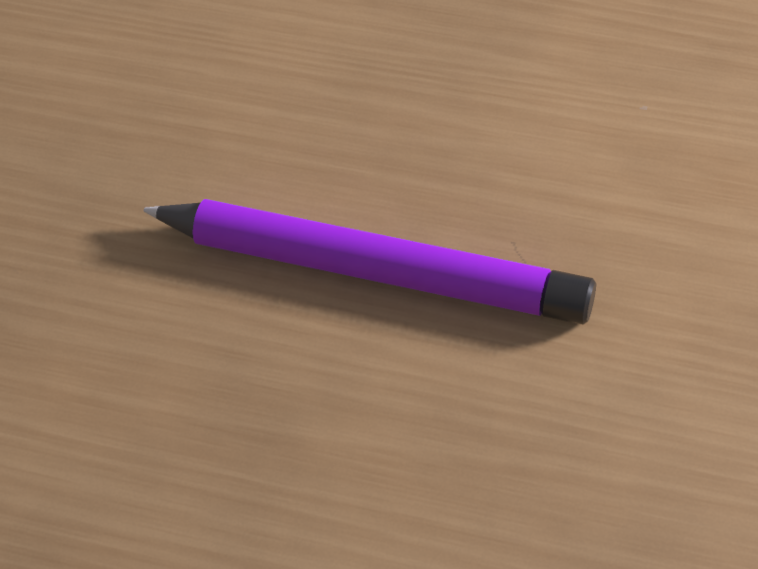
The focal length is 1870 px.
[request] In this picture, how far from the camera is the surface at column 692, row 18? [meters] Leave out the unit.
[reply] 0.552
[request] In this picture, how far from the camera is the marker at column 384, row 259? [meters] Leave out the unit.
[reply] 0.493
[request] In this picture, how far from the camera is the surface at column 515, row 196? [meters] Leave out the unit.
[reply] 0.517
